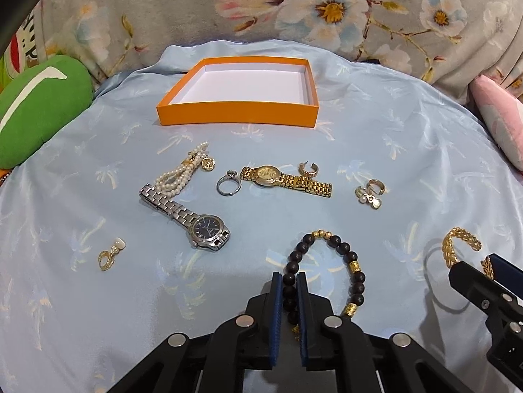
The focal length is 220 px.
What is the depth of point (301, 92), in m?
0.322
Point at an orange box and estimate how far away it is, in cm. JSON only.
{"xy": [235, 89], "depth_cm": 31.3}
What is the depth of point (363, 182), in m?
0.199
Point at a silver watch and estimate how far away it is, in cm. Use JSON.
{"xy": [207, 229], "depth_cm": 14.1}
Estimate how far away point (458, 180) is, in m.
0.233
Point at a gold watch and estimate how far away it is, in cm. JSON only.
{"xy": [267, 175], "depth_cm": 18.1}
